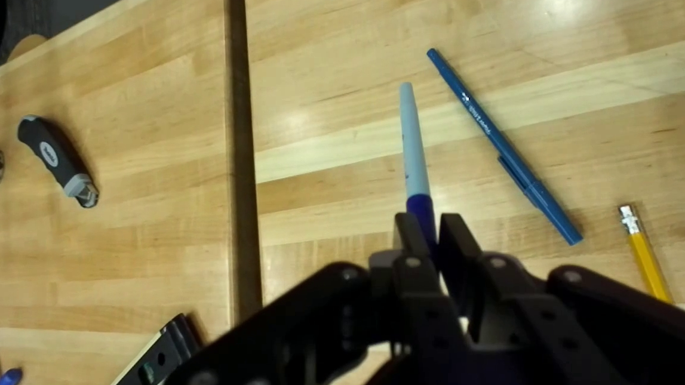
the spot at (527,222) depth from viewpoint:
257 millimeters
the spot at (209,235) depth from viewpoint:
397 millimeters
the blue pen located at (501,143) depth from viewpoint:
261 millimeters
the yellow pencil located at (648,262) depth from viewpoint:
218 millimeters
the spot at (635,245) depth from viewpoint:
221 millimeters
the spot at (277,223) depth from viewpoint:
357 millimeters
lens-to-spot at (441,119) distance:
290 millimeters
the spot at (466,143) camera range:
280 millimeters
